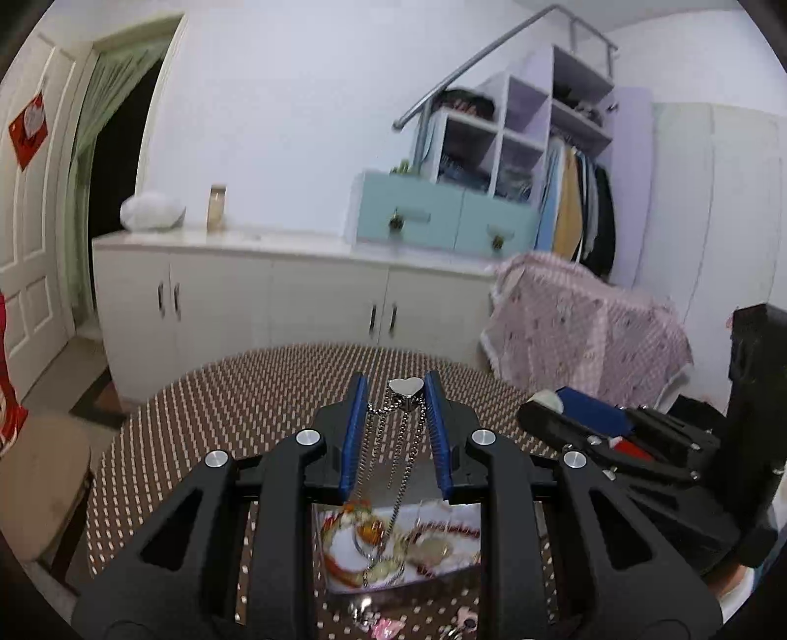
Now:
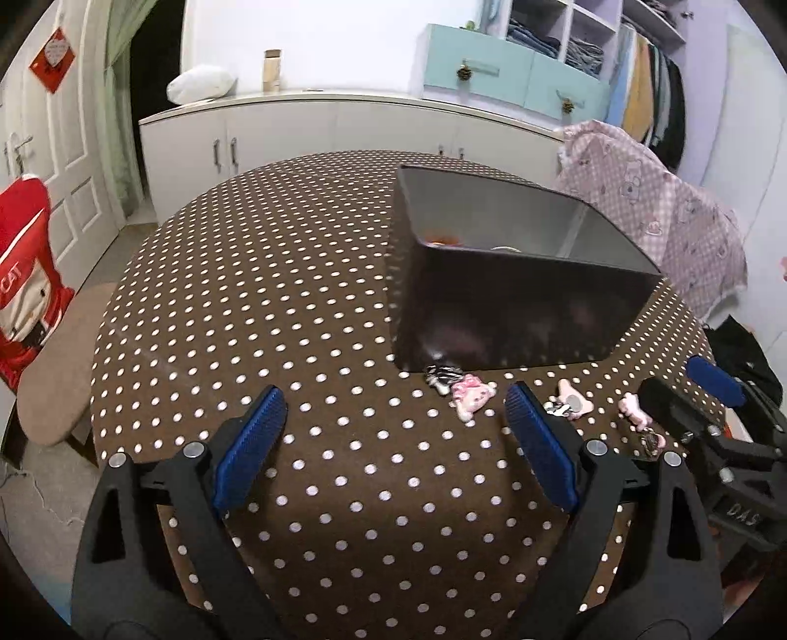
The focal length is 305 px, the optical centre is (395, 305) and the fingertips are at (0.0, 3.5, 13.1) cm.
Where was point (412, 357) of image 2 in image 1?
[342, 607]
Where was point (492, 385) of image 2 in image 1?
[403, 619]
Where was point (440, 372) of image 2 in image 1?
[362, 619]
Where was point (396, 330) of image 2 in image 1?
[326, 589]
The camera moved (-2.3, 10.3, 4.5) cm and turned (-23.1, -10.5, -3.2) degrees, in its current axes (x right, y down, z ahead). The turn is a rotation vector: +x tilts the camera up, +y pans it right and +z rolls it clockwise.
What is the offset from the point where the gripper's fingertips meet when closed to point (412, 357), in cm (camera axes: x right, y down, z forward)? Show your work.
Match in image 1: (342, 607)
Lens distortion: too large to triangulate
Depth ≈ 13.3 cm
Right of the camera = (x − centre x) × depth / focal length = (412 − 395) × 13.3 / 305 = 0.7 cm
Down from the camera = (y − centre y) × depth / focal length = (357 − 305) × 13.3 / 305 = 2.3 cm
Offset = (right, down, depth) − fingertips = (0.7, 2.3, 13.3) − (0.0, 3.5, 13.1) = (0.7, -1.2, 0.2) cm
If I closed now, would that point be between the fingertips? maybe
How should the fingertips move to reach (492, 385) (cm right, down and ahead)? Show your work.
Match in image 1: (403, 619)
Lens distortion: too large to triangulate
Depth ≈ 13.8 cm
Right of the camera ≈ 4.7 cm
Down from the camera ≈ 3.9 cm
Offset = (right, down, depth) − fingertips = (4.7, 3.9, 13.8) − (0.0, 3.5, 13.1) = (4.7, 0.4, 0.7) cm
If I closed now, would that point be between the fingertips? maybe
